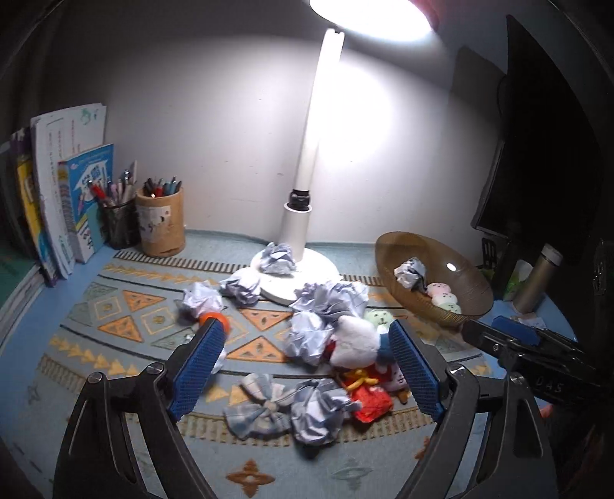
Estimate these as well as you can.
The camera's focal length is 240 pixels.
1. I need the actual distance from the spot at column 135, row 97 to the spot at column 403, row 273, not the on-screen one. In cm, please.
65.5 centimeters
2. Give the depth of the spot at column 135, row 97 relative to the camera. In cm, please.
29.6 centimeters
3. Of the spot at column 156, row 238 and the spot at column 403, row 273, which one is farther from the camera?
The spot at column 403, row 273
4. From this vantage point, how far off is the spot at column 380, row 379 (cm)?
23.4 centimeters
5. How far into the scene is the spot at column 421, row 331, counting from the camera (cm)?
34.9 centimeters
